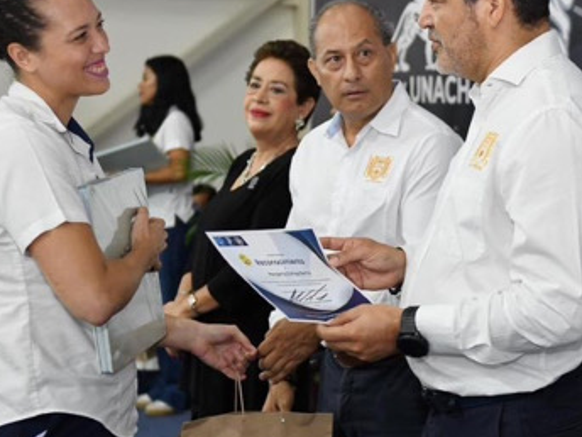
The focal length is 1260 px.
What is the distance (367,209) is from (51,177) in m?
0.94

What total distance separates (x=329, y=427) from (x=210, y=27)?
6.41m

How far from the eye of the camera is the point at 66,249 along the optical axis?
2079 mm

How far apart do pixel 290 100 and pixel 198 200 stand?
12.5 feet

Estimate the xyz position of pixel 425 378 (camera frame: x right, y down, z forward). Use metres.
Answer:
(0.23, 0.28, 2.20)

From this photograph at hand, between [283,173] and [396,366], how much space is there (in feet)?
3.27

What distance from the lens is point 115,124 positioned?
8424 millimetres

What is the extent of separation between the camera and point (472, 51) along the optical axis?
7.17 ft

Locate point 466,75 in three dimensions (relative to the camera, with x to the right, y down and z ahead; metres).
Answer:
(0.31, -0.25, 2.22)

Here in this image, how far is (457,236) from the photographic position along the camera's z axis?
2110mm

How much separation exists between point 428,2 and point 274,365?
1.07 metres

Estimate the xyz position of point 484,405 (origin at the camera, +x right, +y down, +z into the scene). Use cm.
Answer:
(32, 31, 210)

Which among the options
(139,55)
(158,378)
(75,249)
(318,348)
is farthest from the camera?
(139,55)

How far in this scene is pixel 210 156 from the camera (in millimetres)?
7360

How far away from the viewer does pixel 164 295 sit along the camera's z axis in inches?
268

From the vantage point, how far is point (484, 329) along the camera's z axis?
6.56ft

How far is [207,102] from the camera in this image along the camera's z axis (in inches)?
345

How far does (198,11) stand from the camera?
8716 mm

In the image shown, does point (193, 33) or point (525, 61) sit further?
point (193, 33)

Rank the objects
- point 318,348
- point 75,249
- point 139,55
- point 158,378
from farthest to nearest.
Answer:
point 139,55, point 158,378, point 318,348, point 75,249

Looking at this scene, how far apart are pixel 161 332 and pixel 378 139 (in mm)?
812

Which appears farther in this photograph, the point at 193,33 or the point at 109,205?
the point at 193,33

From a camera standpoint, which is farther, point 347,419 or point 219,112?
point 219,112
